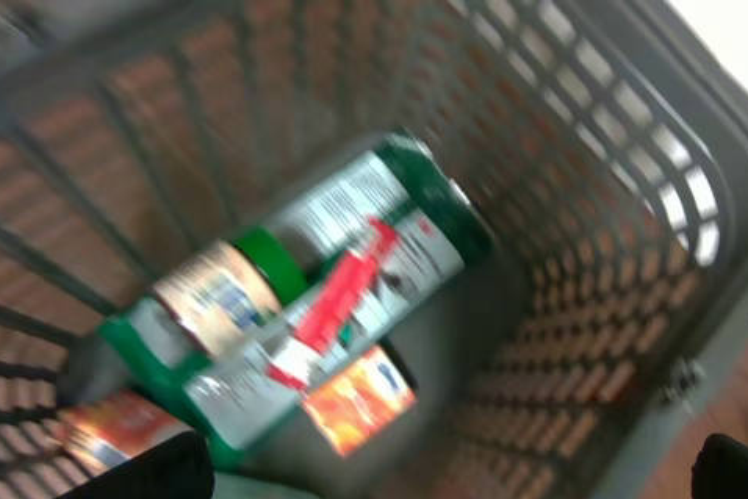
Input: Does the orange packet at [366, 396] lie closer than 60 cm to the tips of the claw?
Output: yes
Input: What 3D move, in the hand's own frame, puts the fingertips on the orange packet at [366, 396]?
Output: left by 6.3 cm, then down by 18.1 cm, then forward by 24.4 cm
